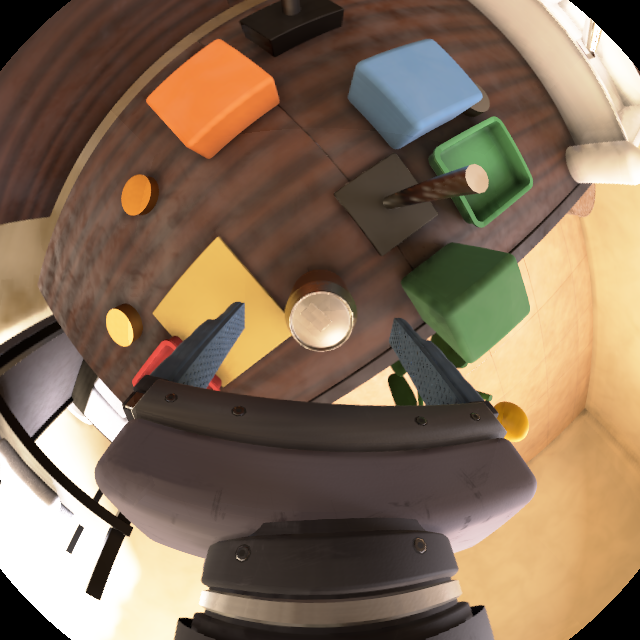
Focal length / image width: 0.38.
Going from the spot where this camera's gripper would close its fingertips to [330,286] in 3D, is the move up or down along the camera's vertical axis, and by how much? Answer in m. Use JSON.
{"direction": "up", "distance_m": 0.031}

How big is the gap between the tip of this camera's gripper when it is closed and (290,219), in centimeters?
12.9

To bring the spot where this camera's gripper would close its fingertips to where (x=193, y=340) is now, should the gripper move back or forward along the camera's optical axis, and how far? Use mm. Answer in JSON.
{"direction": "back", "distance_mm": 83}

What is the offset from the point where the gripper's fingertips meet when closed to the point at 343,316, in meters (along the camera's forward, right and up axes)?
(-0.002, 0.021, 0.005)

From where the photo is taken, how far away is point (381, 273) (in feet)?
0.920

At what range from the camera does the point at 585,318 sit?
1262 mm

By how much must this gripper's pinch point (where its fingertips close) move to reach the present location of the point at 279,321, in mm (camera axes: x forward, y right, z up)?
(85, -48, 1)

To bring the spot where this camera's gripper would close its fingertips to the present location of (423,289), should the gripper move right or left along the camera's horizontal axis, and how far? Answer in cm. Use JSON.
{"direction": "right", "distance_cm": 10.1}

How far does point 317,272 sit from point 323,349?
0.265 ft

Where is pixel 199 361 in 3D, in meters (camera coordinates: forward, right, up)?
(0.115, -0.062, -0.021)

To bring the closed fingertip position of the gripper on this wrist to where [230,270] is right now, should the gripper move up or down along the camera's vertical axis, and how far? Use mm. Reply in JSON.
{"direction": "up", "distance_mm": 60}

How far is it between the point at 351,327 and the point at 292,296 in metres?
0.057

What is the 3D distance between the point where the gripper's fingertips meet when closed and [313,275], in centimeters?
5.2

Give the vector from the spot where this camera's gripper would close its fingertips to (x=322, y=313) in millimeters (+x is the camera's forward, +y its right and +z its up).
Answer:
(-4, 3, 8)

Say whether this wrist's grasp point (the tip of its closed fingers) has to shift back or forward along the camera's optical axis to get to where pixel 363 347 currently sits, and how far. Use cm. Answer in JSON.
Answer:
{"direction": "forward", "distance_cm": 10.7}

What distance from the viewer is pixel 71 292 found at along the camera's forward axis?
27.3 centimetres

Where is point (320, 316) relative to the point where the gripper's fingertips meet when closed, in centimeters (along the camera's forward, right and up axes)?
(-0.4, 0.1, 0.5)

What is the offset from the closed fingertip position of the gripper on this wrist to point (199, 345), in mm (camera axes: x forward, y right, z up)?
(-87, -65, -11)

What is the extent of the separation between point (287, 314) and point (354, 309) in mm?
59

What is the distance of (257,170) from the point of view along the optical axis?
0.768ft
